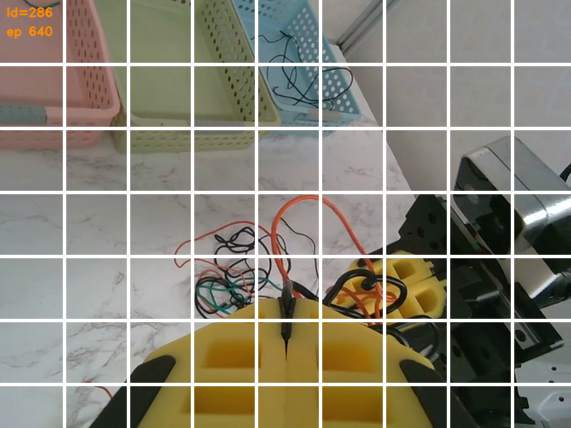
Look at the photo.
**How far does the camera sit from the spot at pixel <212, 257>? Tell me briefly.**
I'd say 433 millimetres.

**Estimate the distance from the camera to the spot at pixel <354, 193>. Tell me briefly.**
The camera is 658 millimetres from the spot at pixel <354, 193>.

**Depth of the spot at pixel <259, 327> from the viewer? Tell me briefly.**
Maybe 76 millimetres.

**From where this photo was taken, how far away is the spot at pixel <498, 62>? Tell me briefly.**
It's about 685 millimetres away.

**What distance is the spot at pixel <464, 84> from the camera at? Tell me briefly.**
Somewhere near 737 millimetres.

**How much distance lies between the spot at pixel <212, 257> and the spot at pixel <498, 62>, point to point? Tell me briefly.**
approx 674 millimetres

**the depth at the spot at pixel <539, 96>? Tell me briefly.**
About 646 millimetres.

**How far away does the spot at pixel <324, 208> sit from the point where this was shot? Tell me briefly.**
Its depth is about 590 millimetres.

